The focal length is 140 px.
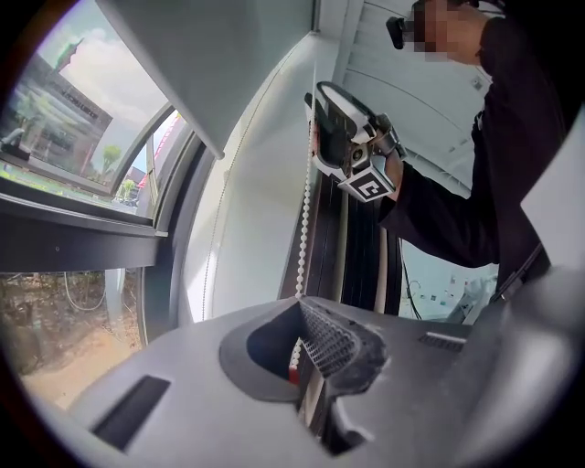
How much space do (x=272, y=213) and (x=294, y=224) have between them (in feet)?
0.173

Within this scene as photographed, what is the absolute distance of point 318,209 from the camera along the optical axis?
346mm

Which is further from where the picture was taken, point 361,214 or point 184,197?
point 361,214

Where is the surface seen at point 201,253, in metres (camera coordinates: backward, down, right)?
(-0.281, 0.047, -0.212)

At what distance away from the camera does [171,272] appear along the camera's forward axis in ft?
0.817

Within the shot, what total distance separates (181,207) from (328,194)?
14.26 inches

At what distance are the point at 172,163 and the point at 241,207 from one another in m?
0.196

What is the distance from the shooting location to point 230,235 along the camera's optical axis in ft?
0.938

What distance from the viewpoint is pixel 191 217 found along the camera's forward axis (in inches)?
11.17

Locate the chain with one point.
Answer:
(303, 239)

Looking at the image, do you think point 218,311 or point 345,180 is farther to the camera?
point 218,311

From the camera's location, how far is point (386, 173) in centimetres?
17.4

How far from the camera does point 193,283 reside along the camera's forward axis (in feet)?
0.896

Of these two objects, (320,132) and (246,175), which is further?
(246,175)

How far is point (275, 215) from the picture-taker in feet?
0.953

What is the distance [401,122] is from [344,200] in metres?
1.872

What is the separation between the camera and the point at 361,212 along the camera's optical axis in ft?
1.350

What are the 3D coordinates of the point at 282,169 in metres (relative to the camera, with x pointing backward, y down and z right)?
(-0.302, -0.148, -0.025)
